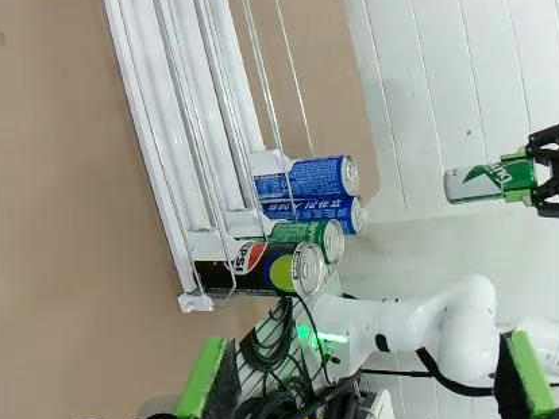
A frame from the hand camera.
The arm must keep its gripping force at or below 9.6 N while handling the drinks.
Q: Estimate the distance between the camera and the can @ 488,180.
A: 623 mm
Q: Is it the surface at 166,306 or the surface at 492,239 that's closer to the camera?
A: the surface at 166,306
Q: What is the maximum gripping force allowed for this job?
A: 9.6 N
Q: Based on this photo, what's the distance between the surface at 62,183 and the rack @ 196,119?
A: 193 mm
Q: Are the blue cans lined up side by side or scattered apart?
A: The blue cans are lined up side by side.
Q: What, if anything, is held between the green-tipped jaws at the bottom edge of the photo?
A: Nothing is held between those jaws.
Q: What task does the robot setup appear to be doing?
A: Stocking or sorting drink cans on a rack
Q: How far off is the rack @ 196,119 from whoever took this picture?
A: 551 mm
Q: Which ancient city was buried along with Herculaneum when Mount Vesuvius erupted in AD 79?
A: Pompeii was buried by the eruption.
